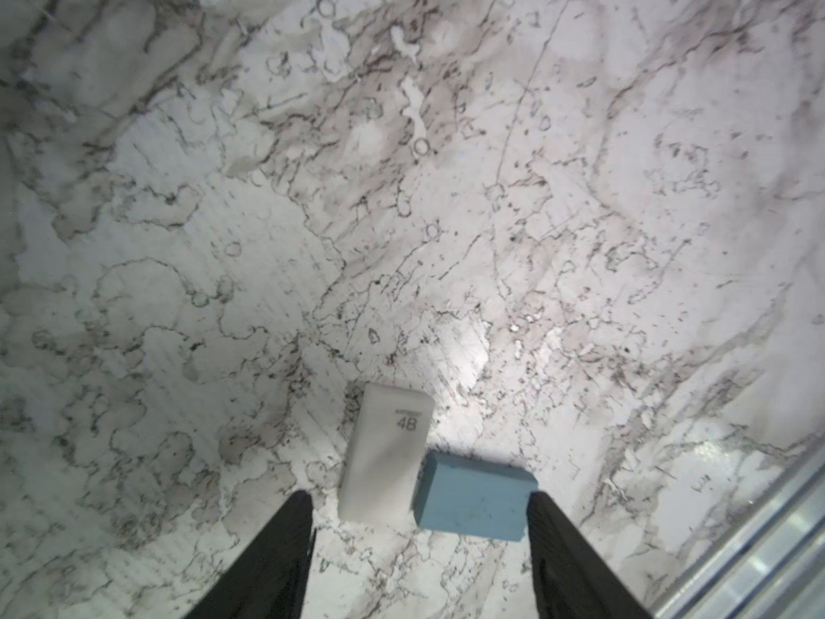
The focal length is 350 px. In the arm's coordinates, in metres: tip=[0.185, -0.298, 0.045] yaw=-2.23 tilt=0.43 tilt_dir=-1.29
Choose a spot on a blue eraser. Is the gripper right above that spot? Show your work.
Blue eraser: at (473, 497)
Going straight down, the gripper lands at: (394, 458)
Offset right in the picture ≈ 0.029 m
Offset up in the picture ≈ -0.018 m
Picture right, in the arm's axes = (cos(yaw), sin(yaw)) = (cos(-2.23), sin(-2.23)) = (-0.612, -0.790)
Picture up, in the arm's axes = (-sin(yaw), cos(yaw)) = (0.790, -0.612)
Move = offset right × picture right + offset up × picture up = 0.029 × (-0.612, -0.790) + (-0.018) × (0.790, -0.612) = (-0.032, -0.012) m
New position = tip + move = (0.185, -0.298) + (-0.032, -0.012) = (0.153, -0.310) m
Distance to move = √((-0.032)² + (-0.012)²) = 0.034 m
Lined up (within 0.02 m)? 0.034 ≥ 0.02, so no
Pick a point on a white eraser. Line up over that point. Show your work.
White eraser: at (385, 450)
Going straight down, the gripper lands at: (394, 458)
Offset right in the picture ≈ -0.003 m
Offset up in the picture ≈ 0.004 m
Picture right, in the arm's axes = (cos(yaw), sin(yaw)) = (cos(-2.23), sin(-2.23)) = (-0.612, -0.790)
Picture up, in the arm's axes = (-sin(yaw), cos(yaw)) = (0.790, -0.612)
Move = offset right × picture right + offset up × picture up = -0.003 × (-0.612, -0.790) + 0.004 × (0.790, -0.612) = (0.005, 0.000) m
New position = tip + move = (0.185, -0.298) + (0.005, 0.000) = (0.190, -0.298) m
Distance to move = √(0.005² + 0.000²) = 0.005 m
Lined up to begin with (within 0.02 m)? 0.005 < 0.02, so yes
